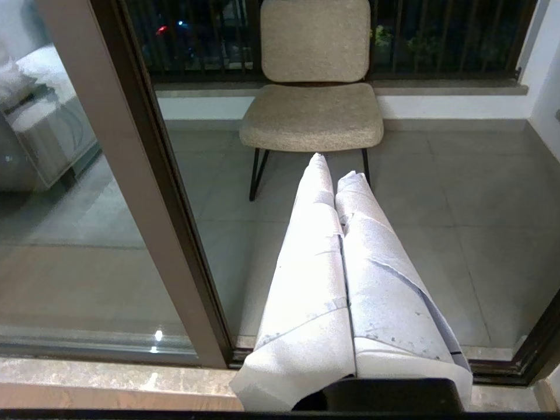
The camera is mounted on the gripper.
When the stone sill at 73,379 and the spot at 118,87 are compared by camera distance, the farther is the stone sill at 73,379.
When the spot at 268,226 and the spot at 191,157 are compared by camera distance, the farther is the spot at 191,157.
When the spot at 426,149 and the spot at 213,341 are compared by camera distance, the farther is the spot at 426,149.
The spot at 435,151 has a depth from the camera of 6.6 ft.
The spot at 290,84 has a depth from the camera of 6.5 ft.
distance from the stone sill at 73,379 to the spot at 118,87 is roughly 3.5 ft
